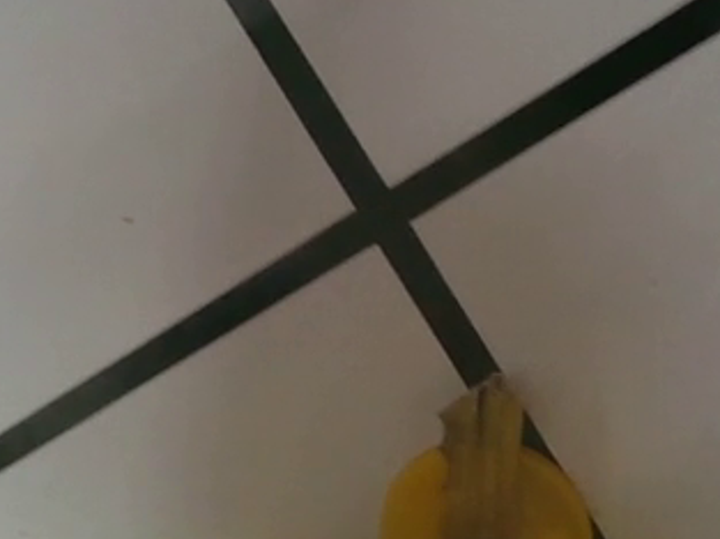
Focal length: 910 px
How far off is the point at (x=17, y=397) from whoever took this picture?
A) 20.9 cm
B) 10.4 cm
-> B
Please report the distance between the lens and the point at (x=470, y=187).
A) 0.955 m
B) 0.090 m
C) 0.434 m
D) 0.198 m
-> B
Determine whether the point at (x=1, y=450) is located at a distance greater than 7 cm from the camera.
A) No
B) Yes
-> B
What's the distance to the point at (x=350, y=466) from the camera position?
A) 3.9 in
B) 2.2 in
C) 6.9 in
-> A
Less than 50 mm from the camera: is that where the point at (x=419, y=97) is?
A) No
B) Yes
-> A
